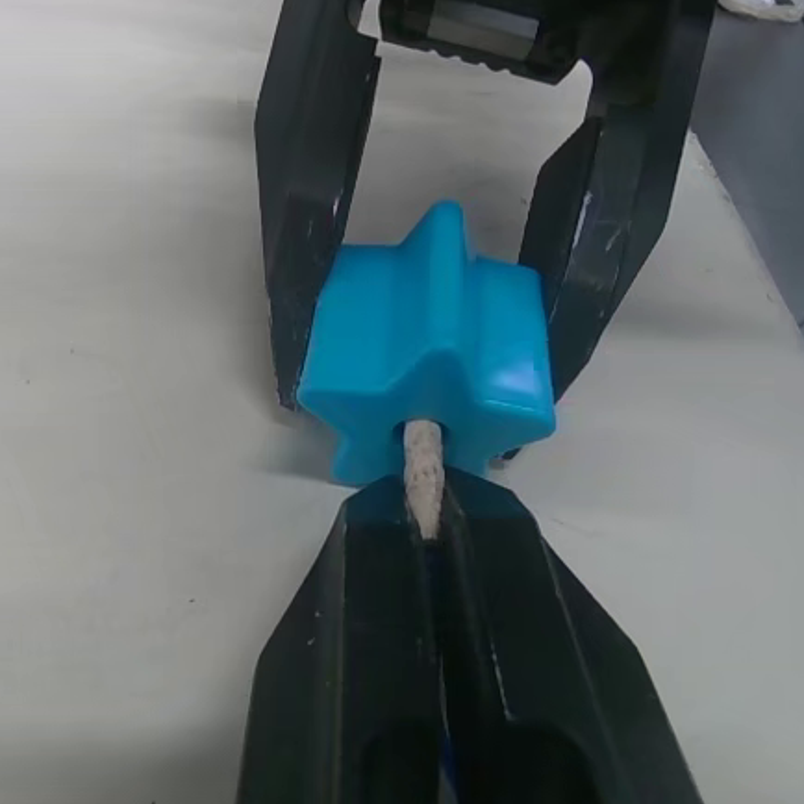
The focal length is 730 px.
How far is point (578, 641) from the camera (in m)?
0.064
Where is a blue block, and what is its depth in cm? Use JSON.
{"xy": [427, 328], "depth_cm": 8.8}
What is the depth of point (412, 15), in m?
0.119
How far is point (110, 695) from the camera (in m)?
0.087
